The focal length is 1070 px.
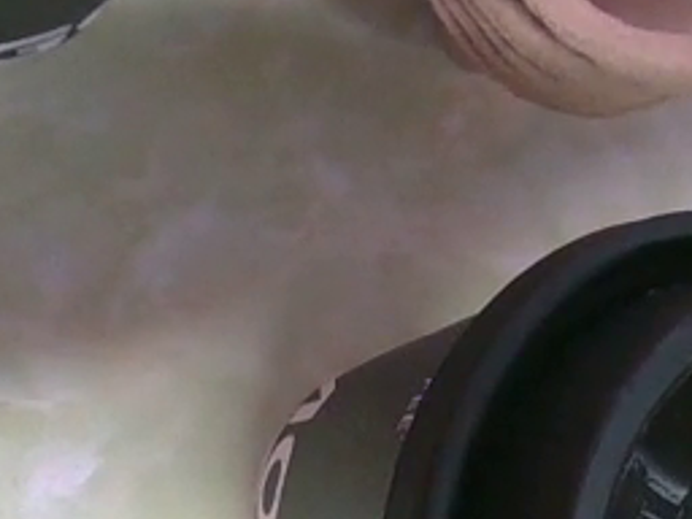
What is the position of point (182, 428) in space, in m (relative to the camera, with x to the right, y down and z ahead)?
(-0.031, 0.033, 0.209)

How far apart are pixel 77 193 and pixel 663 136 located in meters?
0.138

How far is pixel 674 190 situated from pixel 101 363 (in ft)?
0.466

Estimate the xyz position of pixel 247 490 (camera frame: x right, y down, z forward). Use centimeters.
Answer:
(-1.9, 4.6, 21.2)

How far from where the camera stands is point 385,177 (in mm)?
232

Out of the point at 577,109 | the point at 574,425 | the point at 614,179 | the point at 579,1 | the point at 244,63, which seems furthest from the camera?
the point at 614,179

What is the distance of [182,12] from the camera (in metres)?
0.221

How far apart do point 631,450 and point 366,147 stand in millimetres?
136

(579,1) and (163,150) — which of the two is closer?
(579,1)

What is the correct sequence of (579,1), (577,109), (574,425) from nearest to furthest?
(574,425), (579,1), (577,109)

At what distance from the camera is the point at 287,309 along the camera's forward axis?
22.0 cm

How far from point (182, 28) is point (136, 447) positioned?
8.2 cm

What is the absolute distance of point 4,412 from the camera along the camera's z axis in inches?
7.82

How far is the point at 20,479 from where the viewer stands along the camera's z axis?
0.648 ft

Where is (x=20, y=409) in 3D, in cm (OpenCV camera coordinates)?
(-5.8, 2.7, 19.9)

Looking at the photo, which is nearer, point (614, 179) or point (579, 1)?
point (579, 1)

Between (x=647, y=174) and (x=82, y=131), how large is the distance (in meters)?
0.130

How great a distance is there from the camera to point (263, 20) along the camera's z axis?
0.742 ft

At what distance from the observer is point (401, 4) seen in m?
0.238

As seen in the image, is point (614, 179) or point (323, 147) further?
point (614, 179)

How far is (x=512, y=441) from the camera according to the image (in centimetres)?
11.1

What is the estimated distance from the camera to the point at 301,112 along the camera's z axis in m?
0.227
